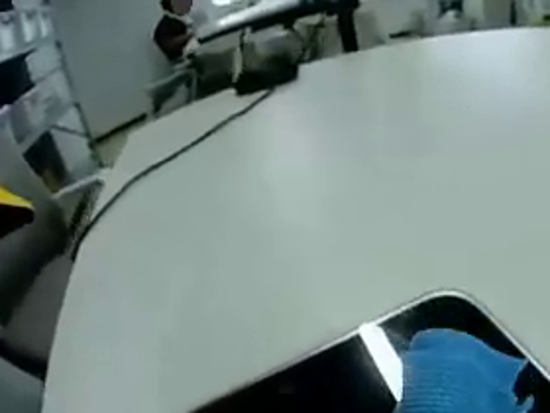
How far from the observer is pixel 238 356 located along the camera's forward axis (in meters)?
0.184

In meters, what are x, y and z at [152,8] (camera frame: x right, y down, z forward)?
(-1.438, -2.042, 3.877)

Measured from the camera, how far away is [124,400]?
18.7cm

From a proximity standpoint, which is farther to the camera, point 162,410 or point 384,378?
point 162,410

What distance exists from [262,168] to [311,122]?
0.090 m

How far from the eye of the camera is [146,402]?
0.181 metres

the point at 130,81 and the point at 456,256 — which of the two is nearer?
the point at 456,256

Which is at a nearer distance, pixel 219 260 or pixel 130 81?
pixel 219 260

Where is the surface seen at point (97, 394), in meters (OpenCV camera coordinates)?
(-0.105, 0.090, 0.198)

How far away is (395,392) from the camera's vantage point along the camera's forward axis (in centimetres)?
13.6

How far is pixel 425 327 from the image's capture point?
6.12 inches

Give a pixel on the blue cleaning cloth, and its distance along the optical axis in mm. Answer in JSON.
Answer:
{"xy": [454, 406], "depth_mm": 93}

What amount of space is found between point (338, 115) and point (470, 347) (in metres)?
0.329

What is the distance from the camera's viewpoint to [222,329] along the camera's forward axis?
8.00 inches

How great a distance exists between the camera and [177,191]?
0.370 metres

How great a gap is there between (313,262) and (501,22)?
4.630 metres

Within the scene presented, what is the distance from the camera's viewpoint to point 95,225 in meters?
0.386

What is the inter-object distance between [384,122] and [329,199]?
12.8cm
